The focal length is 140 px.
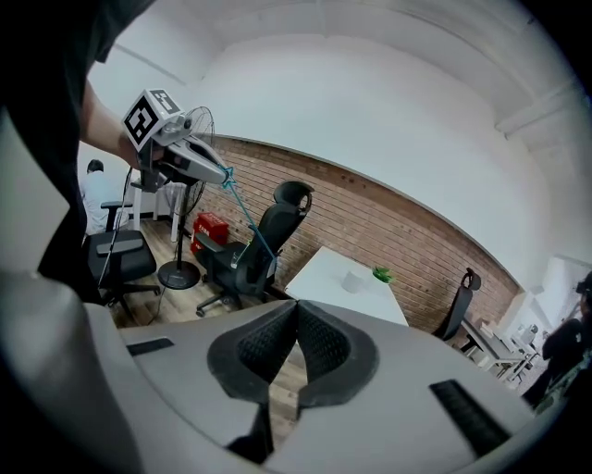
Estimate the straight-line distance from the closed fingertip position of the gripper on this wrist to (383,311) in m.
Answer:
0.72

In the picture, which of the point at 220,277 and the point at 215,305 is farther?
the point at 215,305

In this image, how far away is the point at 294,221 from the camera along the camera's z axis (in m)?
1.06

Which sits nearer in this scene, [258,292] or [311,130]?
[258,292]

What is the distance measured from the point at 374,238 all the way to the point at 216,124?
2.15m

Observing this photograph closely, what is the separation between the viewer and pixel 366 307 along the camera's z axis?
573 mm

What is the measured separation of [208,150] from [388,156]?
3.994 ft

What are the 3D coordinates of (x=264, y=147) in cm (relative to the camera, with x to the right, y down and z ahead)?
(-33.9, -89.7, 129.5)

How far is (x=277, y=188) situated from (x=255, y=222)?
79.4cm

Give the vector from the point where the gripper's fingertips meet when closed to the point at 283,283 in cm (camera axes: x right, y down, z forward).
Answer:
(-13.7, 48.2, 135.4)

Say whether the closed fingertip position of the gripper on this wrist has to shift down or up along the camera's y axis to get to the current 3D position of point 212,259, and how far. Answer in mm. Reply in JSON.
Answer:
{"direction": "down", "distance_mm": 108}

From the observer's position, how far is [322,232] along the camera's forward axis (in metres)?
1.26

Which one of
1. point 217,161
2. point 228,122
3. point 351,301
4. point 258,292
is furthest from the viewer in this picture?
point 228,122

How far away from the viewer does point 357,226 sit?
3.840 ft

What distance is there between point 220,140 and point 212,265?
1.56 metres

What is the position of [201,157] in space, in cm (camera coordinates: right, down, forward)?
(-15.1, -12.1, 18.0)

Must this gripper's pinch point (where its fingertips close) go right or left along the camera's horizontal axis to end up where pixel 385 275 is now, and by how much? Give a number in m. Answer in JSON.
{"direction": "right", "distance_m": 0.498}

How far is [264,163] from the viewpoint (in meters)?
1.32

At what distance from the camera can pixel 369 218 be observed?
1.13 metres

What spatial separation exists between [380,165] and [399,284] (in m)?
1.09

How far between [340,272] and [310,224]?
0.57 metres

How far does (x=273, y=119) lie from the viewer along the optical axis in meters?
1.12

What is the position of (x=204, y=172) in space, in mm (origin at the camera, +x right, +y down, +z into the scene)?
(-141, -95, 182)

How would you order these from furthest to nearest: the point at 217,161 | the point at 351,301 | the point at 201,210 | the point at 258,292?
the point at 201,210
the point at 258,292
the point at 351,301
the point at 217,161

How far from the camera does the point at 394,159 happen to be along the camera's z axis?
89.7cm

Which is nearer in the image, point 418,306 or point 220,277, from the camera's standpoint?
point 220,277

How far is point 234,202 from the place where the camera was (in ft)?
4.86
